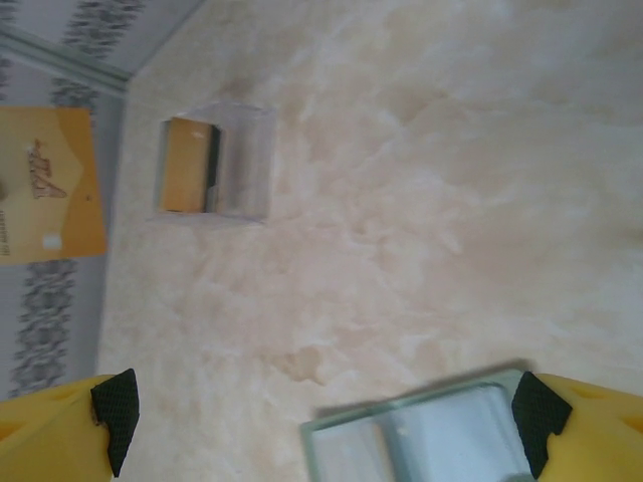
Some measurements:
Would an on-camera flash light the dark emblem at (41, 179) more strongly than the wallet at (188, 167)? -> yes
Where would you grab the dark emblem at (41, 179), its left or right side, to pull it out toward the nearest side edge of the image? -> left
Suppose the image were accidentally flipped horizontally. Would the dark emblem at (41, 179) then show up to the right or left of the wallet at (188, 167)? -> right
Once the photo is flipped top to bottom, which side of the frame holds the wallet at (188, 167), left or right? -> left
